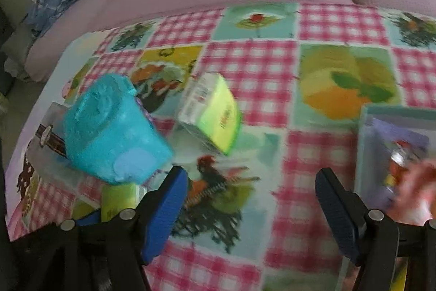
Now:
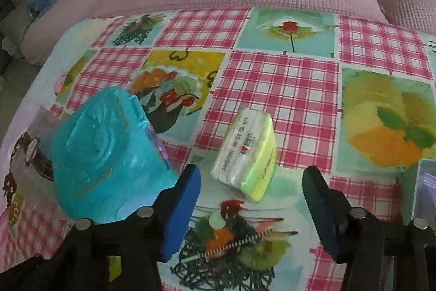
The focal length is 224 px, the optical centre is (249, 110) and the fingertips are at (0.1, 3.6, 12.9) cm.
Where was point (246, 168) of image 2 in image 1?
[202, 112]
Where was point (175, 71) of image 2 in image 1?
[163, 65]
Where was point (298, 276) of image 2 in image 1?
[263, 218]
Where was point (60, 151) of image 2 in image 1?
[70, 122]
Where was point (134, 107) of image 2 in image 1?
[126, 82]
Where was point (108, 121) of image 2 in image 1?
[106, 93]
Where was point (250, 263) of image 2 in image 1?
[220, 207]
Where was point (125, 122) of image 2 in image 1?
[119, 91]
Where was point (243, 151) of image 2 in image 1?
[200, 101]
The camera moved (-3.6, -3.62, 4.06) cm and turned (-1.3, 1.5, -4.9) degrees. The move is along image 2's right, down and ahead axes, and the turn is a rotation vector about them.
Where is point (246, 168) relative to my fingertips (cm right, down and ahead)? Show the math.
Match in image 1: (202, 112)
Lens distortion: small
With the camera's turn undone = (202, 112) rotated by (1.3, -1.5, 4.9) degrees = (196, 103)
Disparity in y = 103 − 168 = -65 px
Pixels from centre = 103 − 110 = -7 px
Depth = (focal length × move down − pixels from centre × move ahead) ÷ disparity = (224 × (-3.62) − (-7) × 4.06) ÷ (-65) = (-810.88 − (-28.42)) ÷ (-65) = -782.46 ÷ (-65) = 12.0 cm
Right of the camera = (x − centre x) × depth ÷ focal length = (246 − 249) × 12.0 ÷ 224 = -0.2 cm
Down from the camera = (y − centre y) × depth ÷ focal length = (168 − 110) × 12.0 ÷ 224 = 3.1 cm
From the fingertips = (right, down, depth) − fingertips = (-0.2, 3.1, 12.0) − (0.1, 3.6, 12.9) = (-0.3, -0.5, -0.9) cm
Would the fingertips close on that exact spot? yes
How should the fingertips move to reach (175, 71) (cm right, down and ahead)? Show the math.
Match in image 1: (163, 65)
Lens distortion: too large to triangulate
Depth ≈ 25.2 cm
Right of the camera ≈ -8.7 cm
Down from the camera ≈ -4.6 cm
From the fingertips = (right, down, depth) − fingertips = (-8.7, -4.6, 25.2) − (0.1, 3.6, 12.9) = (-8.8, -8.2, 12.3) cm
Would the fingertips close on that exact spot? no
